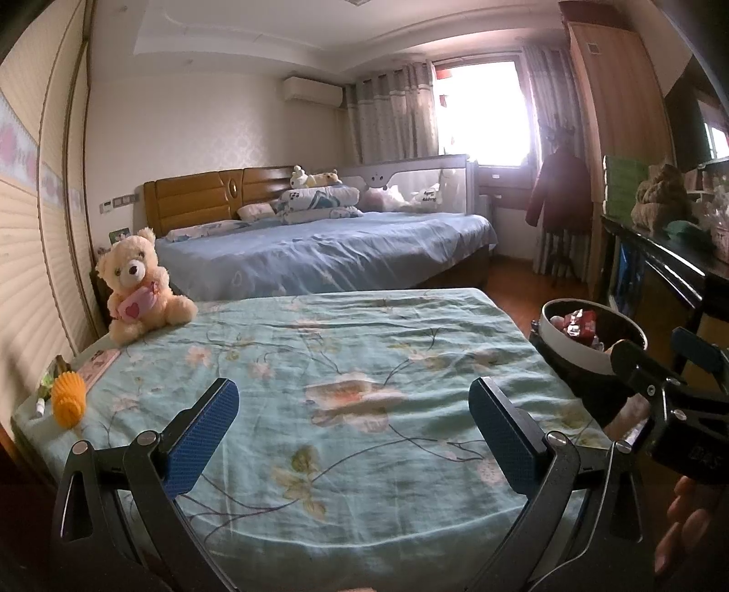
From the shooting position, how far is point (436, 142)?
8.126 ft

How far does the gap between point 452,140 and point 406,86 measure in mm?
799

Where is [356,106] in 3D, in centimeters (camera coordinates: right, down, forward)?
(7.1, -244.2, 297.0)

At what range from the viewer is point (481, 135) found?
2309 mm

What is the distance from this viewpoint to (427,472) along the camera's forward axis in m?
0.187

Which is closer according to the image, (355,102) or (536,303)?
(536,303)

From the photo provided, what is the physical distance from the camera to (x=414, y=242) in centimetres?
107.2

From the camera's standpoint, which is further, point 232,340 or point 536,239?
point 536,239

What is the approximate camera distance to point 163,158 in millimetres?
1873

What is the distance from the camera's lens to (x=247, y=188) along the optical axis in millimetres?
2516

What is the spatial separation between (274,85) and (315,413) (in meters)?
3.444

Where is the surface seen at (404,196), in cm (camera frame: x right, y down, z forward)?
(46.7, -89.2, 230.3)

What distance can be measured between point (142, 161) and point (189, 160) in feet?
1.566

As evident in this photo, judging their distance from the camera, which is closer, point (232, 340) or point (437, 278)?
point (232, 340)

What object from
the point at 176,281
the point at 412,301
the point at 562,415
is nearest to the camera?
the point at 562,415

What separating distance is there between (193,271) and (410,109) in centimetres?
283.0

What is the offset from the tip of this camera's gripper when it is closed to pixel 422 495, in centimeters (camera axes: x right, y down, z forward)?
(5.3, 11.1, 3.7)

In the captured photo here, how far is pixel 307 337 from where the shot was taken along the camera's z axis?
0.420 meters

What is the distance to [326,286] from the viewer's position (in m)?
0.745

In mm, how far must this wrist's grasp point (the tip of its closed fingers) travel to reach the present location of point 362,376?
198

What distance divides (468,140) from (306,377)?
305.2 centimetres

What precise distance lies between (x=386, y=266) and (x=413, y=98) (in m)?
2.613

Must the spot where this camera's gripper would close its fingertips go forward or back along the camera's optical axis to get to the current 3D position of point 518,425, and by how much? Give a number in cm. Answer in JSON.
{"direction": "back", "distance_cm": 6.1}

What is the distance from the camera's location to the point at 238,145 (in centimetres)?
238.3

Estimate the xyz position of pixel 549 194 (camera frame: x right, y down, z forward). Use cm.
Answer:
(148.1, -77.9, 160.5)

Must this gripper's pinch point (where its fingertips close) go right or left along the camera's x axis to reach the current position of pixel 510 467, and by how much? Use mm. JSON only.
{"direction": "right", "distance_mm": 51}

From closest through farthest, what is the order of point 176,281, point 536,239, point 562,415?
point 562,415
point 176,281
point 536,239
